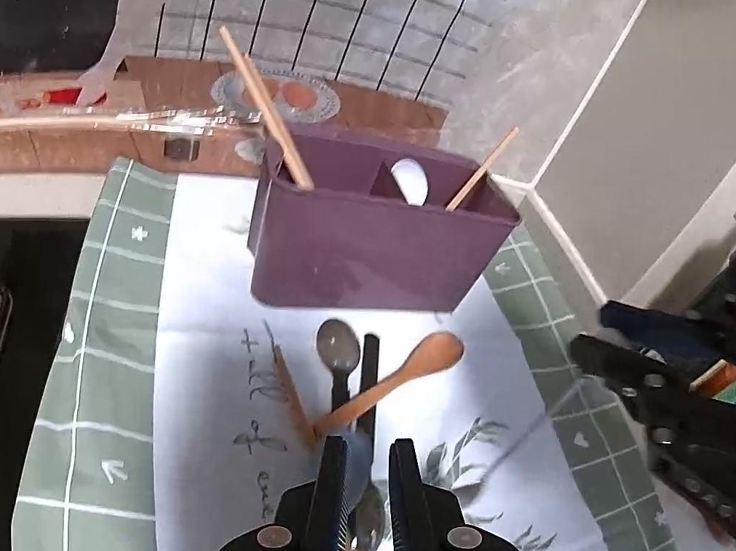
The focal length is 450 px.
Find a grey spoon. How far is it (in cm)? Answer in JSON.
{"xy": [338, 348], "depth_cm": 31.8}
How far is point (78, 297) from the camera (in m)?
0.249
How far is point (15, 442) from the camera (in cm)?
19.2
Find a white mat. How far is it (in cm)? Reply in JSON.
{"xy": [204, 421], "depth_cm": 25.0}
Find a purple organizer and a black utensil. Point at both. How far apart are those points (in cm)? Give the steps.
Purple organizer: pixel (378, 254), depth ~ 30.3 cm
Black utensil: pixel (370, 370), depth ~ 31.5 cm
Offset across the image ~ 8.0 cm
Depth offset = 31.5 - 30.3 = 1.2 cm
Straight-line distance = sqrt(offset across the image**2 + depth offset**2) = sqrt(8.0**2 + 1.2**2) = 8.1 cm
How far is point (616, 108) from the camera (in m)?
0.368
